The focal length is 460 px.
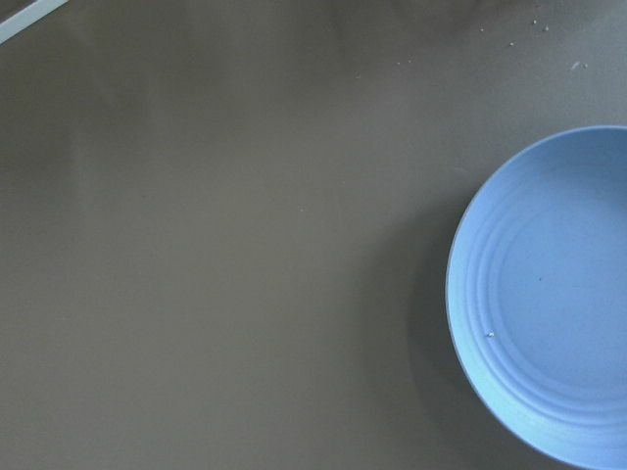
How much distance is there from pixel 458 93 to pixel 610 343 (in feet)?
0.686

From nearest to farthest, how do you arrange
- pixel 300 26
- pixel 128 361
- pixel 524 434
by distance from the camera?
pixel 524 434 < pixel 128 361 < pixel 300 26

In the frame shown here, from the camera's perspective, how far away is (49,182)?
12.99 inches

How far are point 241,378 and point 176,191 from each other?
14.2cm

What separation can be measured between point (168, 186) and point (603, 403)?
34.2cm

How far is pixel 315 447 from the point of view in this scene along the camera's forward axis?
317mm

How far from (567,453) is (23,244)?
0.400 meters

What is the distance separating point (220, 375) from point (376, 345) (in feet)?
0.367

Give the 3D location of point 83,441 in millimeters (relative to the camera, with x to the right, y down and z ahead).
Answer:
(-160, 142, 316)

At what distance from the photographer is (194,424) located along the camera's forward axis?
31.8 cm

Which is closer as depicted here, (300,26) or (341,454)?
(341,454)

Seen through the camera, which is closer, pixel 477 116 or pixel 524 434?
pixel 524 434

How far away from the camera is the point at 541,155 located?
1.018 ft

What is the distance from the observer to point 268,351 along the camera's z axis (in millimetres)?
322

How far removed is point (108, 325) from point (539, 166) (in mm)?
322

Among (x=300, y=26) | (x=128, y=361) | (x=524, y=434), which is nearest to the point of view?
(x=524, y=434)

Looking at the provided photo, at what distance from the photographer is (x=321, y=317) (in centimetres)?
32.5

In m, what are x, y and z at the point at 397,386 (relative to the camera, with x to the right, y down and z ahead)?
(0.059, 0.105, 0.322)

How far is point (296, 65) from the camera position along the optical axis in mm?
338

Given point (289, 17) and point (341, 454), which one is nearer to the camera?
point (341, 454)

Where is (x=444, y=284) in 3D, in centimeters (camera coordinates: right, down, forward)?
(9.4, 3.4, 32.9)

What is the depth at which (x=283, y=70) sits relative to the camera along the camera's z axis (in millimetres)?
338

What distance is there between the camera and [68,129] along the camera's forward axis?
333 mm
